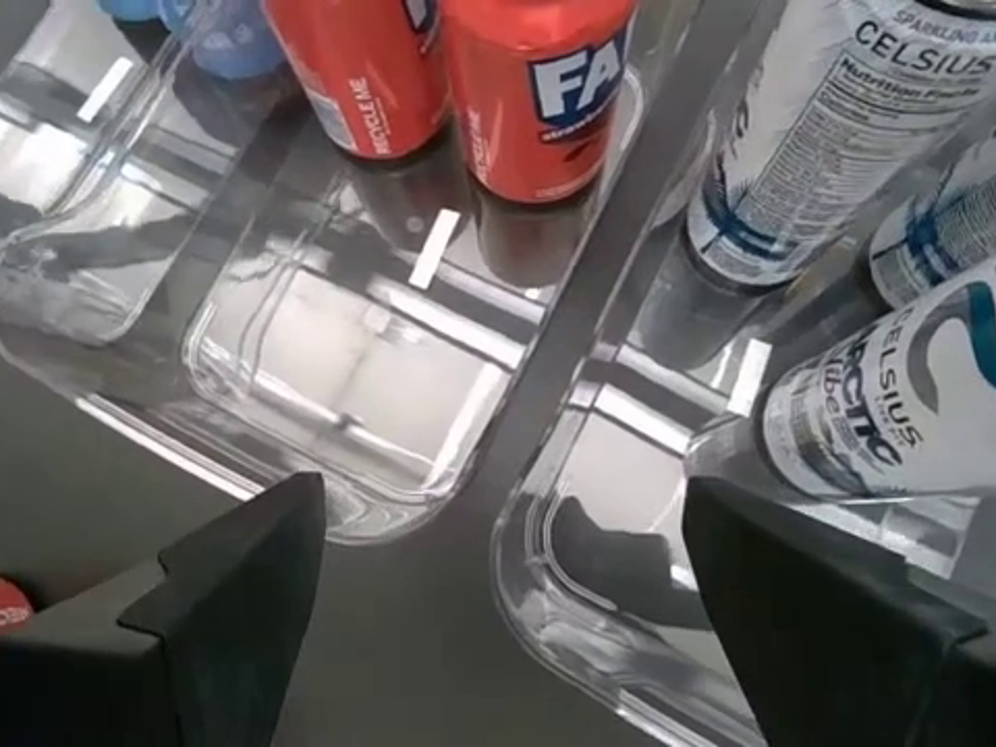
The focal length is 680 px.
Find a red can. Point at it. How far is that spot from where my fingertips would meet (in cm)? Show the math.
Where the fingertips would meet: pixel (505, 493), depth ~ 10.9 cm
Red can: pixel (534, 50), depth ~ 20.2 cm
Forward = object depth - fingertip depth = 20.2 - 10.9 = 9.3 cm
Right of the fingertips ~ 1.8 cm
Down from the fingertips ~ -11.7 cm
Straight-line distance = sqrt(forward**2 + right**2 + down**2) = sqrt(9.3**2 + 1.8**2 + (-11.7)**2) = 15.1 cm
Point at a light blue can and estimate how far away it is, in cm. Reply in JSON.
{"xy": [239, 52], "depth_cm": 31.2}
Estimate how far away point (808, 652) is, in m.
0.077
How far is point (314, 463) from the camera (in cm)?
30.0
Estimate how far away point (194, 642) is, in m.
0.062
